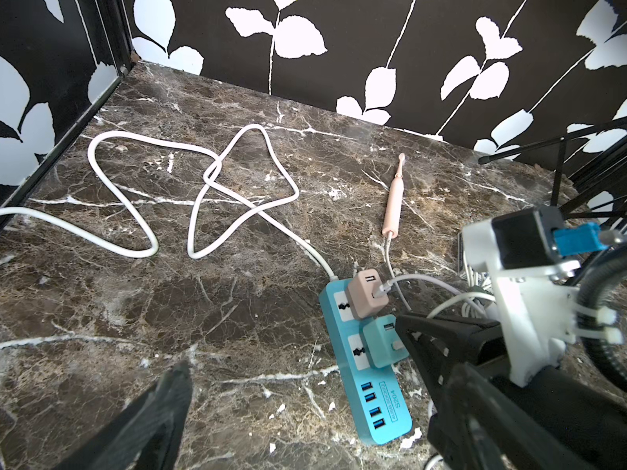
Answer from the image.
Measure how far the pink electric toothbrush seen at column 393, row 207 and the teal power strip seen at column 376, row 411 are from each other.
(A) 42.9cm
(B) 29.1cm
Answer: (B)
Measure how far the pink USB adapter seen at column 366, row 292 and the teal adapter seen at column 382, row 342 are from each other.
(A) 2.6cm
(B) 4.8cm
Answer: (B)
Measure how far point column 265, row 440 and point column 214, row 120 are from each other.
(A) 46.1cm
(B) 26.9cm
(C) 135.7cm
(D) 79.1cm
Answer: (A)
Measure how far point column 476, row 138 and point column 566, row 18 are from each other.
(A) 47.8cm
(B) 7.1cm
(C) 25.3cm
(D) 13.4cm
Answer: (C)
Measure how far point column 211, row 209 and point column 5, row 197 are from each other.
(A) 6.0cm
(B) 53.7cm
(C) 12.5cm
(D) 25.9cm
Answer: (D)
